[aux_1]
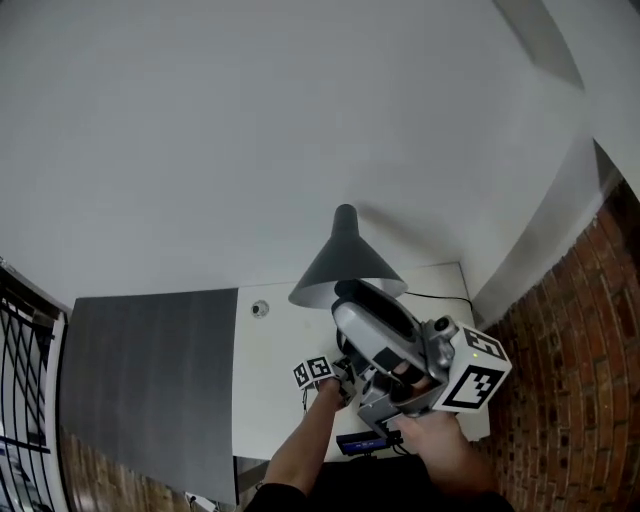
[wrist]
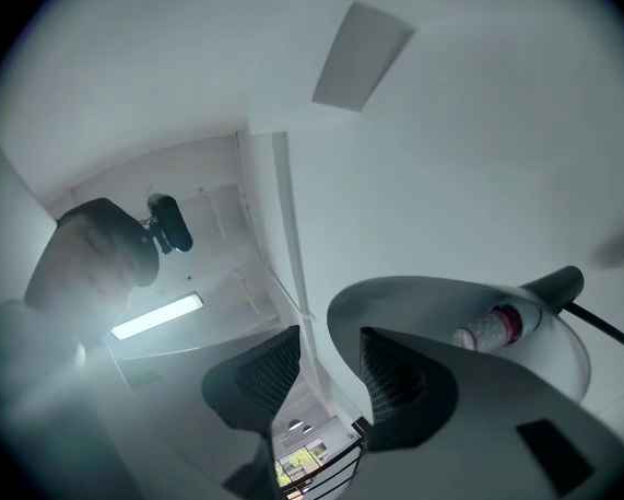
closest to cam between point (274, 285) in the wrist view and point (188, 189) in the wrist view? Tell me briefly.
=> Point (188, 189) in the wrist view, it seems.
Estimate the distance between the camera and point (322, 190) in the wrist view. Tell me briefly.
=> Around 55 cm.
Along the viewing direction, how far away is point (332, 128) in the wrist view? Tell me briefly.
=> 40 cm, roughly.
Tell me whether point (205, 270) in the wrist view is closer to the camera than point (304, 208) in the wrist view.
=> no
